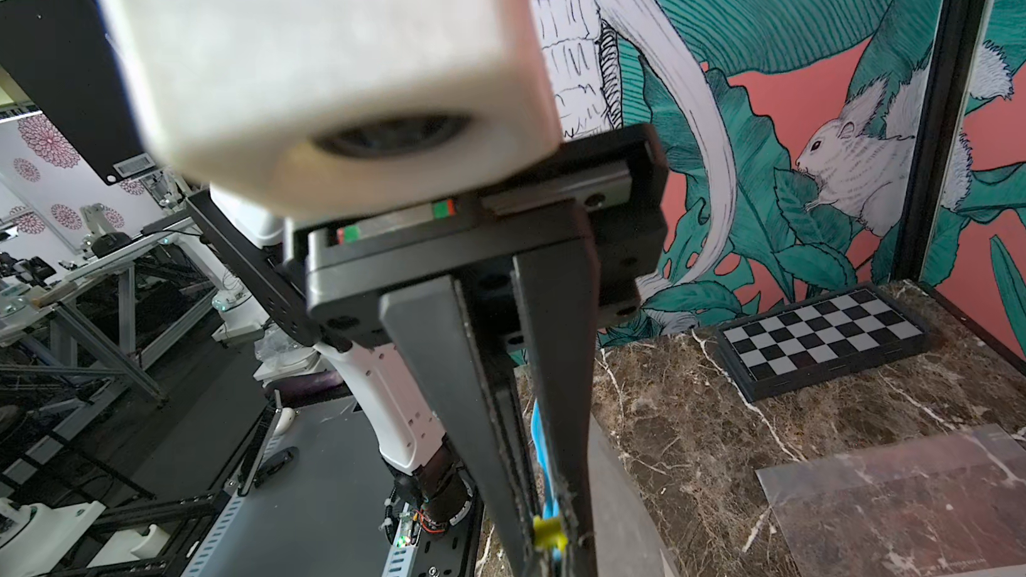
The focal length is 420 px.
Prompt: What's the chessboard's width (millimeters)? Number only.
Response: 123

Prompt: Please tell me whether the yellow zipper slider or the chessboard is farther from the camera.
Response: chessboard

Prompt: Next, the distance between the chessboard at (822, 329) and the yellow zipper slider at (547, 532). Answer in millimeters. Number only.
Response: 650

